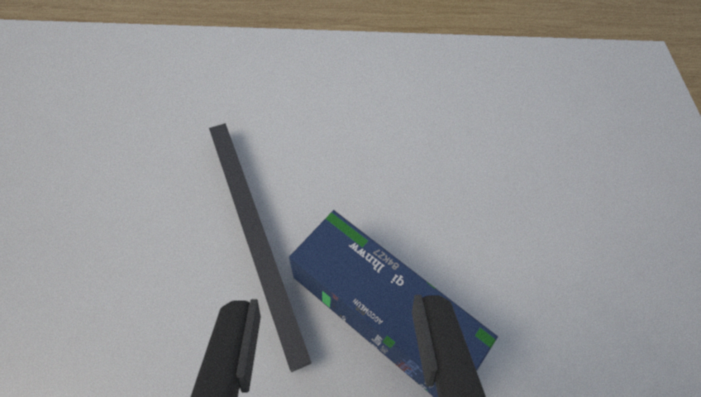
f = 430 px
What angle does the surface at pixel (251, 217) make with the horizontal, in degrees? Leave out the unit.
0
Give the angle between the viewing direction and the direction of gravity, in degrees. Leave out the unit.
28
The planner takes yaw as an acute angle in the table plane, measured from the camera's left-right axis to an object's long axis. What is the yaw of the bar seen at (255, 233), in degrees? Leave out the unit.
67
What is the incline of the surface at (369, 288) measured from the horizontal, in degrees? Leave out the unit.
0
